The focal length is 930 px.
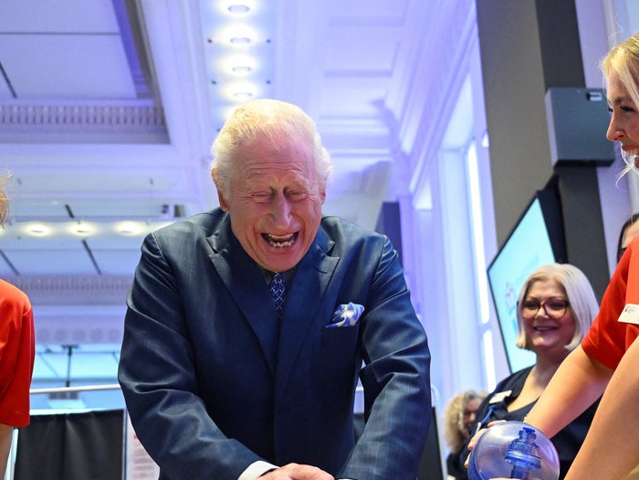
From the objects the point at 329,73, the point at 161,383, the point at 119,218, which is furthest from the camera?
the point at 119,218

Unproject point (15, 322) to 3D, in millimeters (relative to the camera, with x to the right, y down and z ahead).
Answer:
(-656, 178, 2028)

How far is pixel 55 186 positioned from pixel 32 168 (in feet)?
1.41

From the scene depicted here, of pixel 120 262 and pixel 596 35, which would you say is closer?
pixel 596 35

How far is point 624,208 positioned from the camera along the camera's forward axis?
3.43 meters

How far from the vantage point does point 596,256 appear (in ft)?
11.0

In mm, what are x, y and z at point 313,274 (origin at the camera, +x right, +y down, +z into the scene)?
(-10, 61, 1635)

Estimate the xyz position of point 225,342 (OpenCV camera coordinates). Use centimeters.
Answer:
(-16, 17, 158)

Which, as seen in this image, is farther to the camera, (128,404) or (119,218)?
(119,218)

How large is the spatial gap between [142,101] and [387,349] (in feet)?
20.5

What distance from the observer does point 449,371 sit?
22.0 feet

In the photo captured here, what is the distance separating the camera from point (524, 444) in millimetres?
1116

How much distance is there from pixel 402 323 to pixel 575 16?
7.85 feet

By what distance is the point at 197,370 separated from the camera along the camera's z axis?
160cm

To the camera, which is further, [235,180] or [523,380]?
[523,380]

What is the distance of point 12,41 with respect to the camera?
6455 millimetres

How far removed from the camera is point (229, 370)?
1566 mm

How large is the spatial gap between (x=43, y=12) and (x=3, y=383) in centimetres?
463

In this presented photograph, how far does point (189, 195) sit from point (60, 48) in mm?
2207

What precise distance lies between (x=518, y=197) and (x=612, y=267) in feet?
2.33

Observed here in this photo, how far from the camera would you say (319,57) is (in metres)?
6.76

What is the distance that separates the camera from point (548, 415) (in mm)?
1305

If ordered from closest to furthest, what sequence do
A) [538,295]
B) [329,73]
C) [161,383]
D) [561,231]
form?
[161,383], [538,295], [561,231], [329,73]
